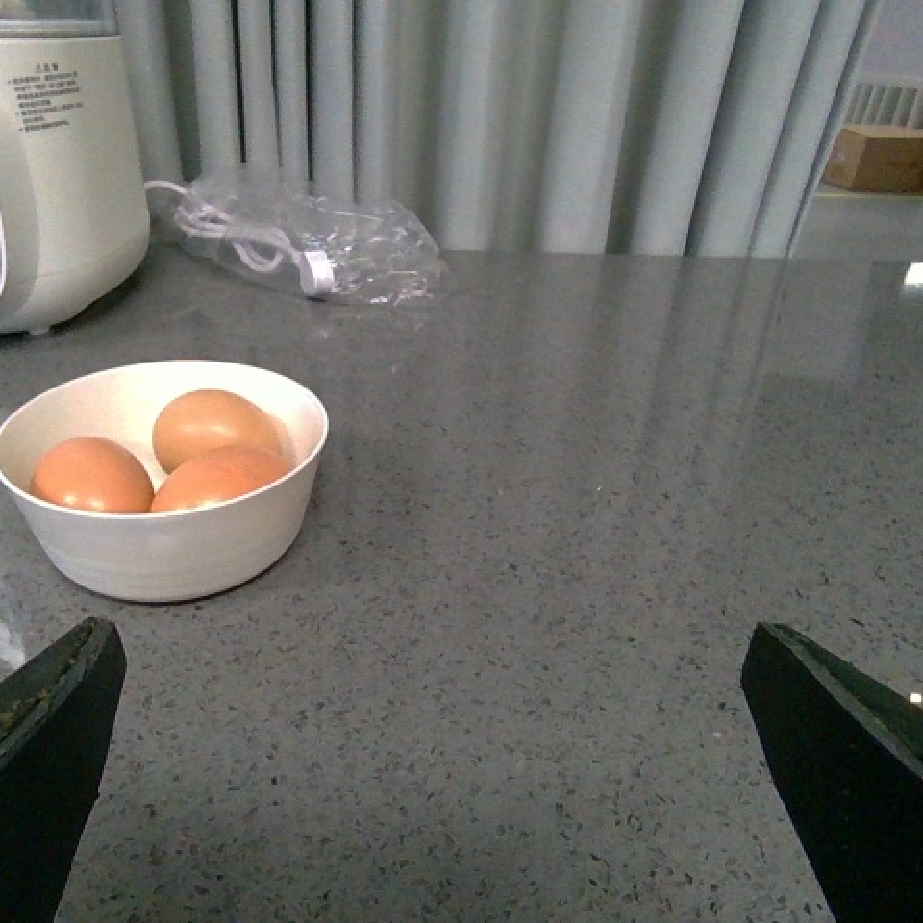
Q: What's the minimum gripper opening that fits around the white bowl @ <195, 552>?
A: Looks like 10.2 cm.
